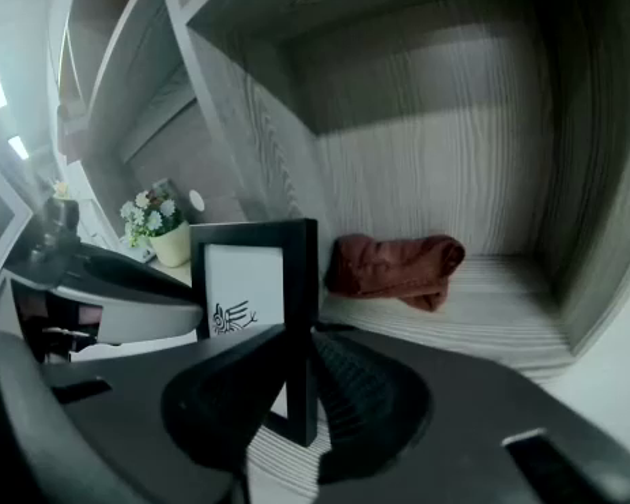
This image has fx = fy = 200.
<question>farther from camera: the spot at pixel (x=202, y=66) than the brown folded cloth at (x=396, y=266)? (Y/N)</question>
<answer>N</answer>
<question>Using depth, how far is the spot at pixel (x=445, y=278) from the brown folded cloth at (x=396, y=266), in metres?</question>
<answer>About 0.050 m.</answer>
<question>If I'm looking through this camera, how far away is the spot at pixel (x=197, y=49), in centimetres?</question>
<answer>Roughly 7.4 cm from the viewpoint.</answer>
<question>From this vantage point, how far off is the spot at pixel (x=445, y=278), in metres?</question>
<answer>I'd estimate 0.187 m.</answer>
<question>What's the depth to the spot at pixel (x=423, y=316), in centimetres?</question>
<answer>The spot at pixel (x=423, y=316) sits about 18.7 cm away.</answer>
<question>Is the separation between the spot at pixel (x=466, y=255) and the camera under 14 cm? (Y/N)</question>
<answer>N</answer>
